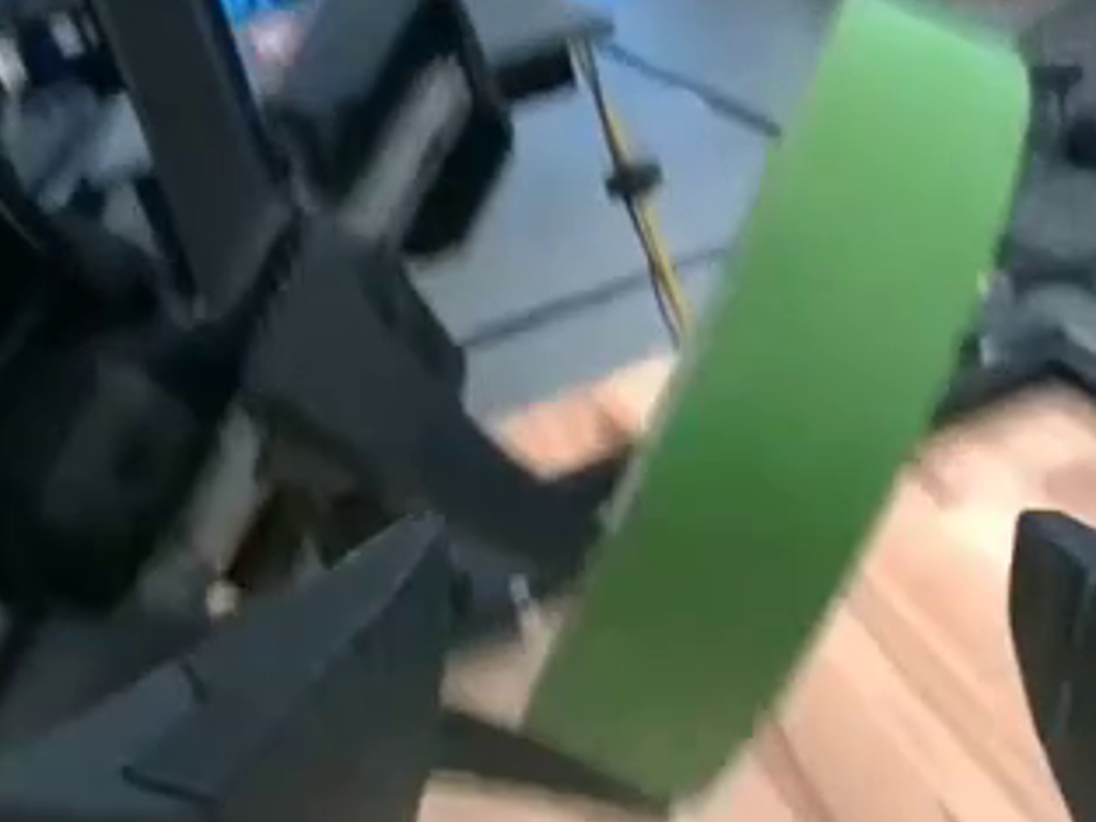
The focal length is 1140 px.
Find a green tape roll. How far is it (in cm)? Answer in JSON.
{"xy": [824, 355], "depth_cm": 11.7}
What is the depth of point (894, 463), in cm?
11.6
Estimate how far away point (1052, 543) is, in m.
0.097
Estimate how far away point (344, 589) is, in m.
0.086
